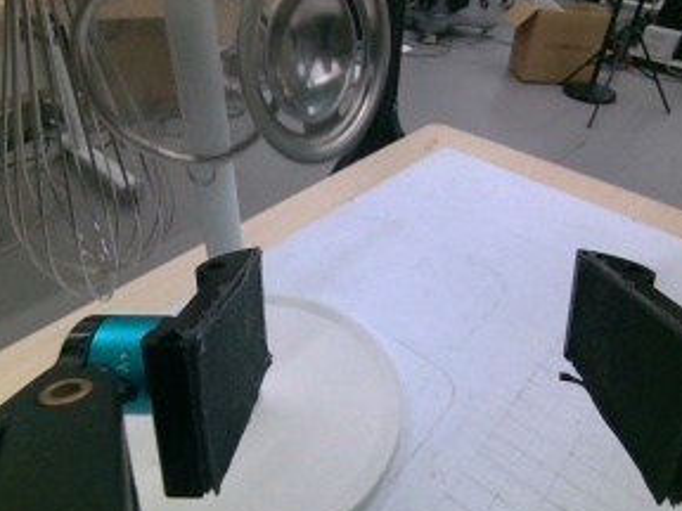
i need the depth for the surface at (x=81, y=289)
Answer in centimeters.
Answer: 136.8 centimeters
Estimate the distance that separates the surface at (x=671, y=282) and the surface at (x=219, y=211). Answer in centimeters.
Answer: 44.6 centimeters
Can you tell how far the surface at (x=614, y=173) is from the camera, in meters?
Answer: 1.986 meters
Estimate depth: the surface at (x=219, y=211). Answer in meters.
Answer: 0.251 meters
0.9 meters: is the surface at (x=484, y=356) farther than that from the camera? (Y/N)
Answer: N
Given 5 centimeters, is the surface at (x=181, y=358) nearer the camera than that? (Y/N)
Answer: N
